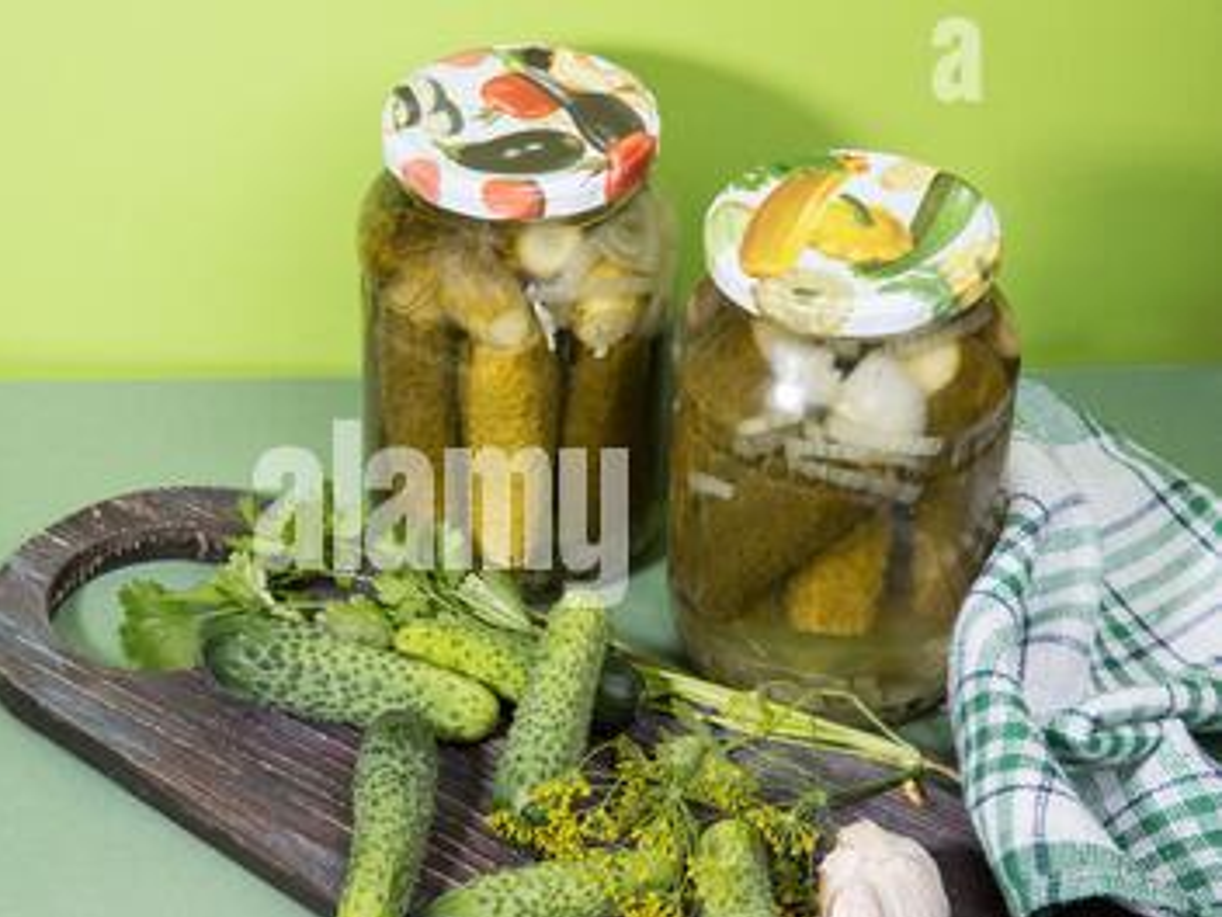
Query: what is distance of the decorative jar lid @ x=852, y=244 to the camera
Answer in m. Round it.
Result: about 1.06 m
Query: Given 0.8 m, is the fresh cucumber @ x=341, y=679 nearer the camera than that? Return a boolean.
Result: false
